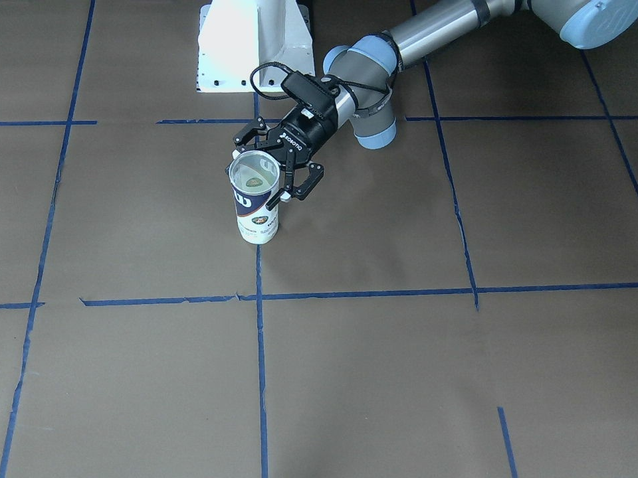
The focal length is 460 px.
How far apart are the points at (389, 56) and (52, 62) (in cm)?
76.5
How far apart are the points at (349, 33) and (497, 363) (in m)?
0.82
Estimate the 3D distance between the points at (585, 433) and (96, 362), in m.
0.82
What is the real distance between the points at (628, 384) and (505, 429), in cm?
24.6
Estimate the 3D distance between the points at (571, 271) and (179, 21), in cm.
102.6
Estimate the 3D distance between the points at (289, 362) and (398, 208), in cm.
37.8
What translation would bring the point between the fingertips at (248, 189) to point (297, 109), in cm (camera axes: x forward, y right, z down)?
-0.4, 7.6, -12.3
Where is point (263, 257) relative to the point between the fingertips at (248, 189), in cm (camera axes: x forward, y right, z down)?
15.3, 1.5, 11.0
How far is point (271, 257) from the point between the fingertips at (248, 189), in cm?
19.2
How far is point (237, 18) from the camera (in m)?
0.95
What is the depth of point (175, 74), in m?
1.03
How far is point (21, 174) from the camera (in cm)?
91.9
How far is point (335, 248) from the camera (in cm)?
87.9
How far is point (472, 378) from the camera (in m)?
0.79
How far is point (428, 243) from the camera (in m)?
0.89
